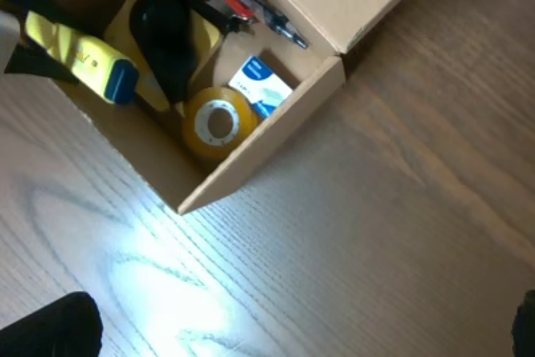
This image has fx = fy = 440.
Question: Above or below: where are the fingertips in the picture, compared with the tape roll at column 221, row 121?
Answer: Below.

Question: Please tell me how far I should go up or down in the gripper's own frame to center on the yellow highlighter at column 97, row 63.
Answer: Up by 2.6 cm.

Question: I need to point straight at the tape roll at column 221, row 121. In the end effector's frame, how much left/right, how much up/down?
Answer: Left by 6.2 cm and down by 3.6 cm.

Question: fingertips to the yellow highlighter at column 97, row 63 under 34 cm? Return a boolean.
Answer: True

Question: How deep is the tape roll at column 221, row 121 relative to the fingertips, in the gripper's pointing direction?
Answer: 24.8 cm.

